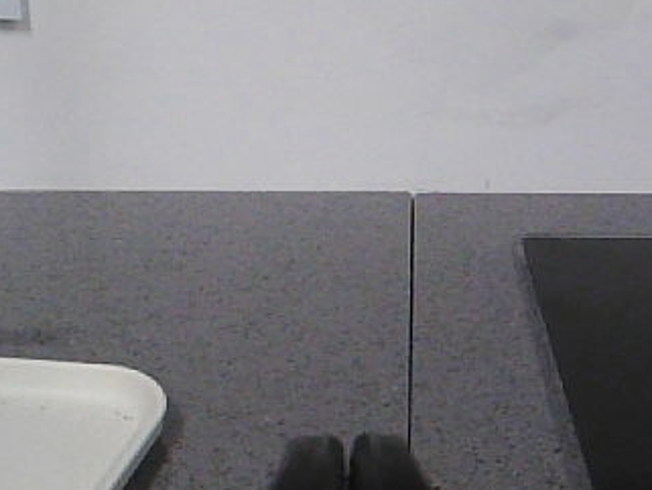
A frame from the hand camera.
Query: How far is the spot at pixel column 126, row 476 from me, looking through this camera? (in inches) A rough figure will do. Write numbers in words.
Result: thirteen inches
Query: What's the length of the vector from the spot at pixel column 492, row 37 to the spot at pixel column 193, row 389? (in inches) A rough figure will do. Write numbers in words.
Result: thirteen inches
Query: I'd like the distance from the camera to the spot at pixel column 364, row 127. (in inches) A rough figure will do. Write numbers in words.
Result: twenty-five inches
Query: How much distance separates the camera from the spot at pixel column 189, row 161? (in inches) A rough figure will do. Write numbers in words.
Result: twenty-six inches
